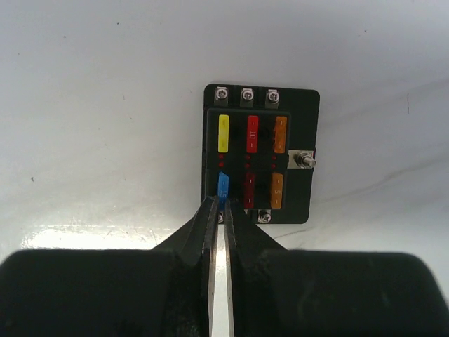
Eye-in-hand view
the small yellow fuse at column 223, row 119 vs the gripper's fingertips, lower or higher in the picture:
Higher.
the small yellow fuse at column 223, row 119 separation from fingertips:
45 millimetres.
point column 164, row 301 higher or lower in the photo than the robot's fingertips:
Lower.
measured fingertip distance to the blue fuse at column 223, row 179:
14 millimetres.
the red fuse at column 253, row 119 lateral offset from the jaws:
Right: 20 millimetres.
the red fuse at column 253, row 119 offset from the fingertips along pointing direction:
36 millimetres.
